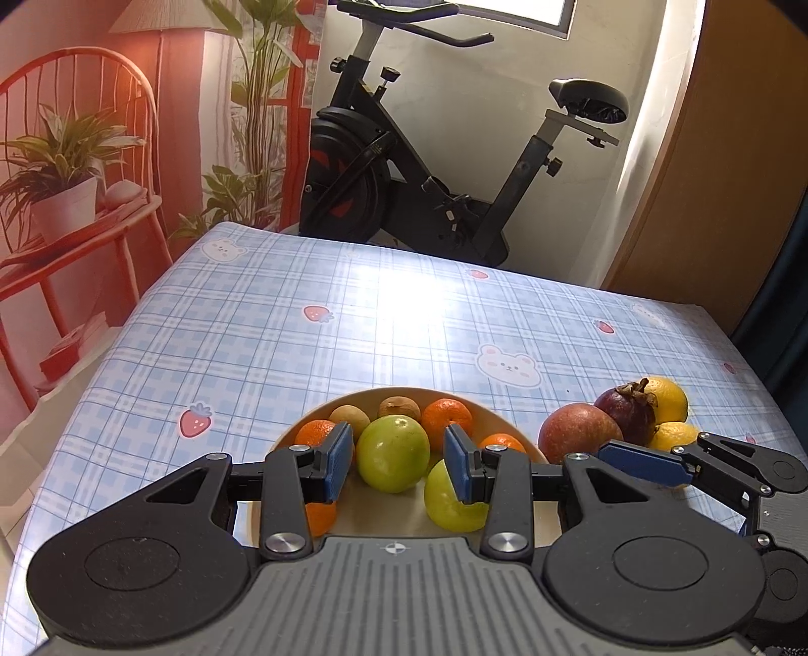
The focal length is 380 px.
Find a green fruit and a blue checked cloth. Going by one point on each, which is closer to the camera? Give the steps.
Green fruit: pixel (394, 447), depth ≈ 20.5 cm
Blue checked cloth: pixel (262, 326), depth ≈ 32.8 cm
Compare the depths: 20.5 < 32.8
Closer: green fruit
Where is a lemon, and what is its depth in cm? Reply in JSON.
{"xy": [671, 401], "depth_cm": 26.9}
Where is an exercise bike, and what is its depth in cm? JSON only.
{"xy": [352, 199], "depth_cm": 112.0}
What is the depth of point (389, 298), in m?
0.395
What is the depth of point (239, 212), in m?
0.856
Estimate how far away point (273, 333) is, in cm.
32.5
